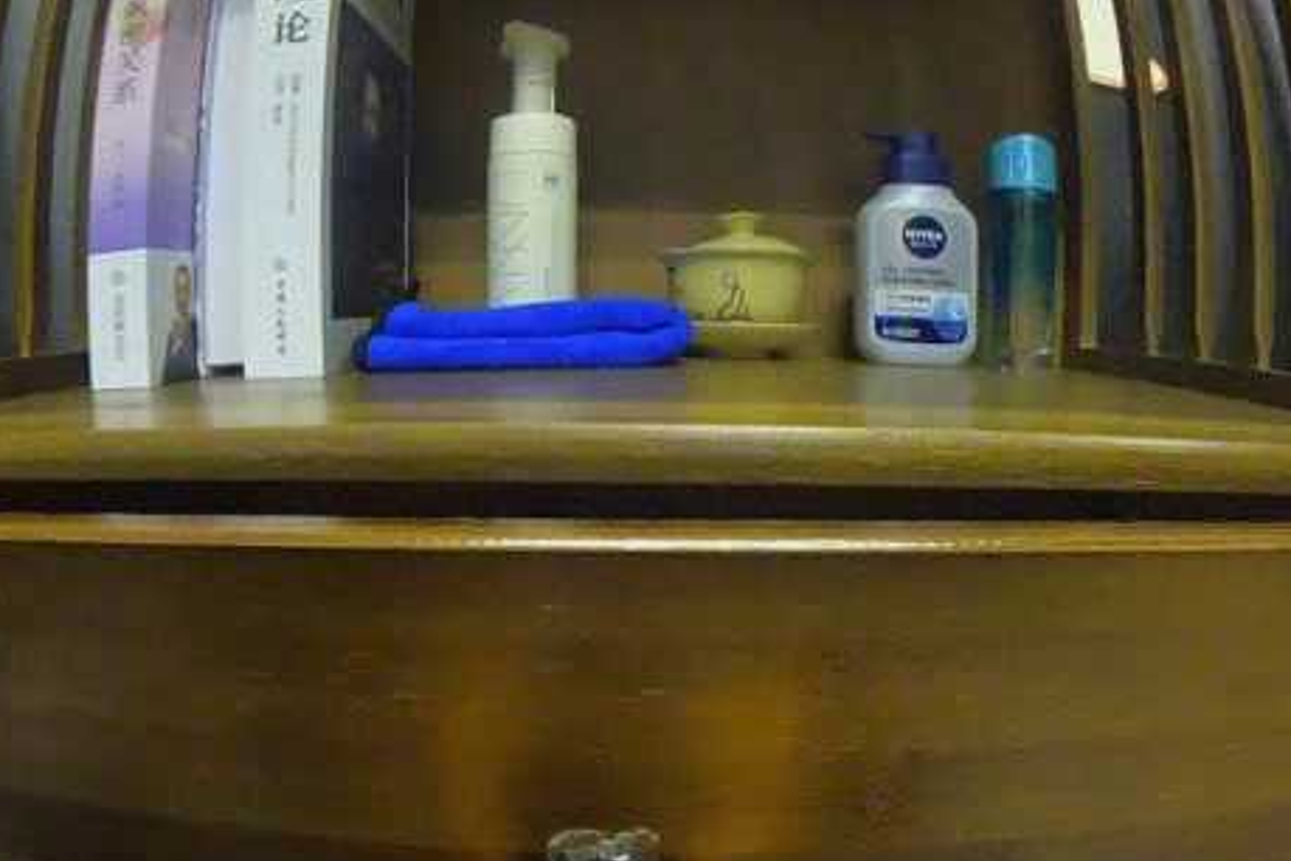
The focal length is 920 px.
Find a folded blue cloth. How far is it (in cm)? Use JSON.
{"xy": [527, 324], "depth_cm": 37.2}
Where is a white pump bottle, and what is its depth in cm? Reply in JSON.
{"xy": [532, 178], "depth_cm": 40.5}
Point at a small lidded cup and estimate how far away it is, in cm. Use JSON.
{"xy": [738, 285], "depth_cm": 42.5}
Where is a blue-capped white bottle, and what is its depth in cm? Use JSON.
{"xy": [915, 257], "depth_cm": 41.9}
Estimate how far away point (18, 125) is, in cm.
30.3
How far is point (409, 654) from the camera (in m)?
0.139
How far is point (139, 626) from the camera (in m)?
0.138
